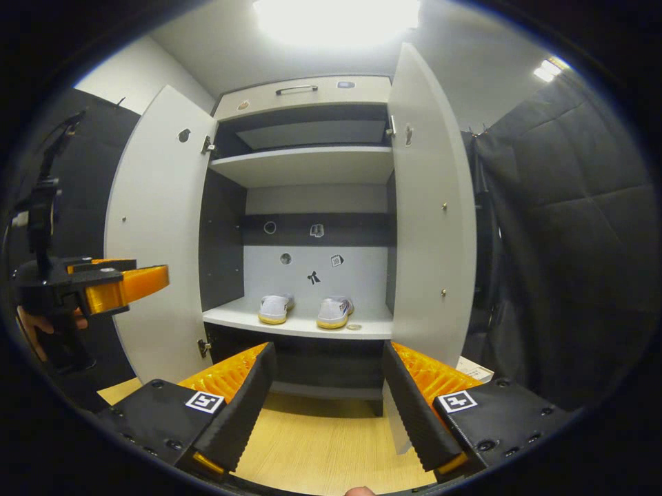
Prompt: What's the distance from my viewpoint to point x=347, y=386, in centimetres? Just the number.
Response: 44.5

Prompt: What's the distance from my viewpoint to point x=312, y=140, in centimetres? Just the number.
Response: 65.8

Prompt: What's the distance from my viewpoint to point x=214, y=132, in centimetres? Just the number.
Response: 46.5

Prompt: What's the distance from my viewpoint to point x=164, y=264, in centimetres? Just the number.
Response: 35.5

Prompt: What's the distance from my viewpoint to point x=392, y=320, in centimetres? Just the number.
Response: 50.2

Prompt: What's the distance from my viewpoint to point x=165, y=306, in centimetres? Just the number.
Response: 34.6

